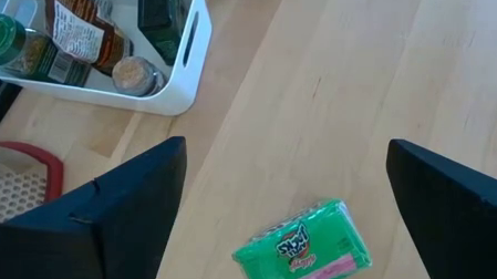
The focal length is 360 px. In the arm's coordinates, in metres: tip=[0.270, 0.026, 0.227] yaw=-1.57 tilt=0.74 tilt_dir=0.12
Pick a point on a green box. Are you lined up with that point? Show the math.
Green box: pixel (304, 245)
Going straight down, the gripper lands at: (293, 209)
Error right in the picture: about 0.006 m
Error up in the picture: about -0.028 m
Picture right, in the arm's axes = (cos(yaw), sin(yaw)) = (cos(-1.57), sin(-1.57)) = (0.001, -1.000)
Picture up, in the arm's axes = (-sin(yaw), cos(yaw)) = (1.000, 0.001)
Move = error right * picture right + error up * picture up = 0.006 * (0.001, -1.000) + (-0.028) * (1.000, 0.001) = (-0.028, -0.006) m
Goal = tip + move = (0.270, 0.026) + (-0.028, -0.006) = (0.242, 0.020) m
Length of the move = sqrt((-0.028)^2 + (-0.006)^2) = 0.029 m
Lined up (within 0.02 m)? 0.029 >= 0.02, so no
